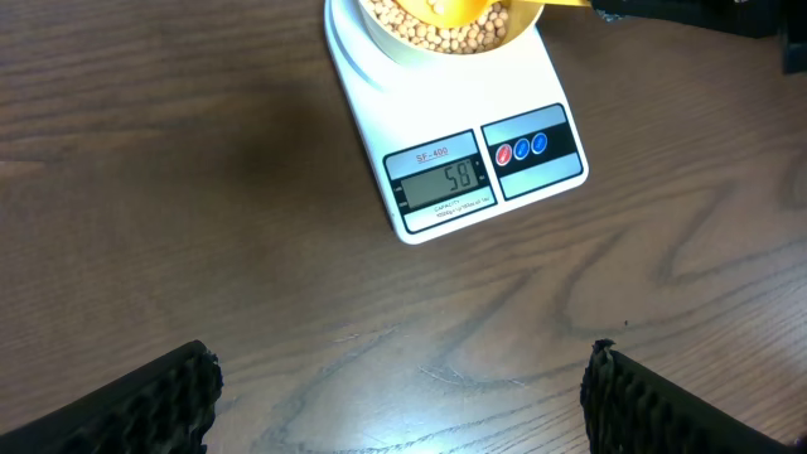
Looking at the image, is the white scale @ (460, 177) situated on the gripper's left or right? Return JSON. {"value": "right"}
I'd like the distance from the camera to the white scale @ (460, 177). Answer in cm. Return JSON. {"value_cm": 28.2}
